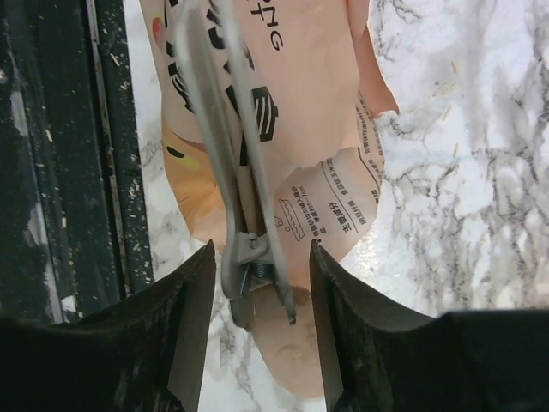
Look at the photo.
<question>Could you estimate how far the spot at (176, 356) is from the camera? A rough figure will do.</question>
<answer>roughly 3 inches</answer>
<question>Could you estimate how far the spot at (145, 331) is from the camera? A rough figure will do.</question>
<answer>roughly 3 inches</answer>
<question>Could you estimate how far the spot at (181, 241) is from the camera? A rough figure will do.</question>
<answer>roughly 11 inches</answer>
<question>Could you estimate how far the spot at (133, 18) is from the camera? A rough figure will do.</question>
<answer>roughly 10 inches</answer>
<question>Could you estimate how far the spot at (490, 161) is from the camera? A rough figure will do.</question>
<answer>roughly 10 inches</answer>
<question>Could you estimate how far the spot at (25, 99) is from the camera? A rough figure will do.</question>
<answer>roughly 11 inches</answer>
